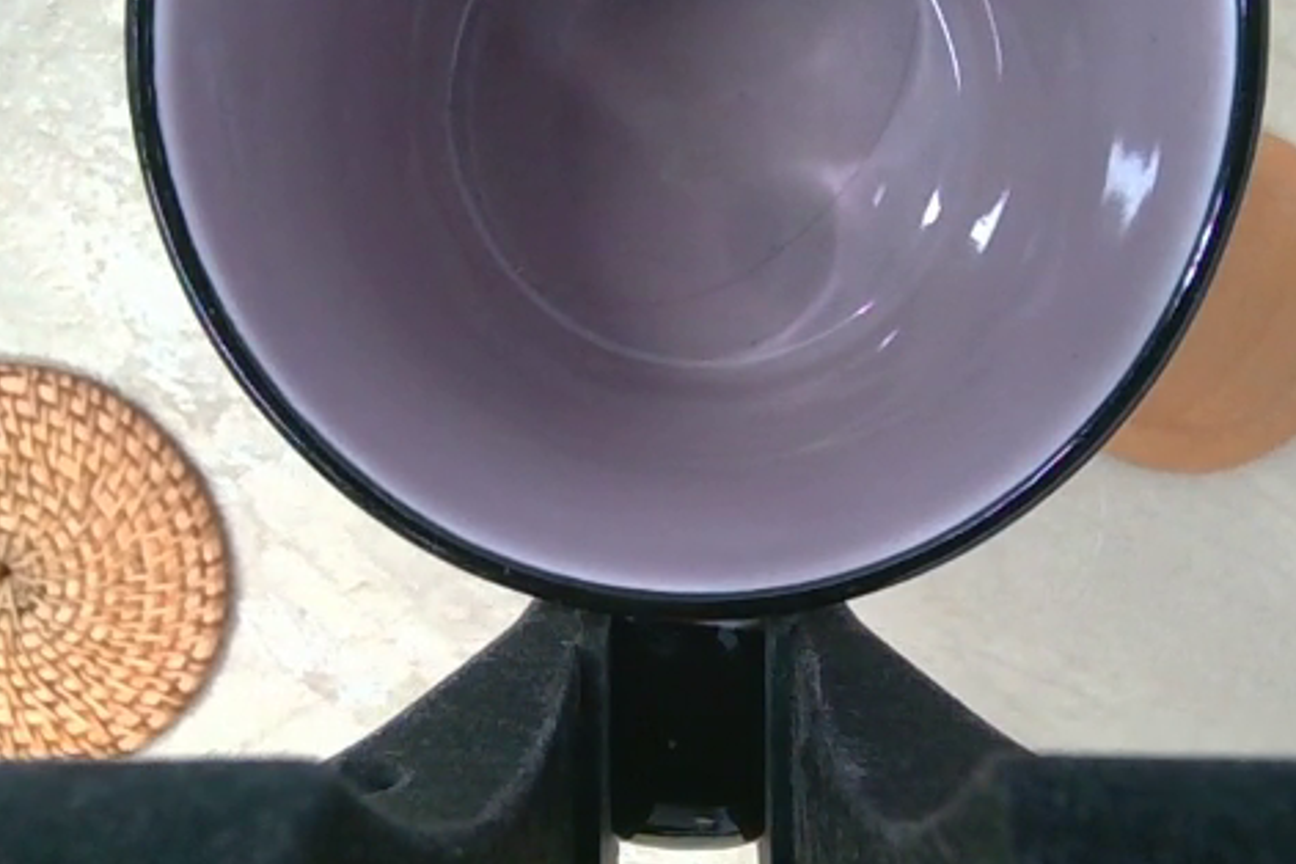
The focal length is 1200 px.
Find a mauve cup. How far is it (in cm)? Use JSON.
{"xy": [700, 70], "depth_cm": 14.3}
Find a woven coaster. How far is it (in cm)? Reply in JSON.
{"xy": [12, 537], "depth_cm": 29.9}
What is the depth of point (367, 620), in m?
0.309
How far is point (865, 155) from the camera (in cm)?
14.3
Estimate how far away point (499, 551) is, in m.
0.100
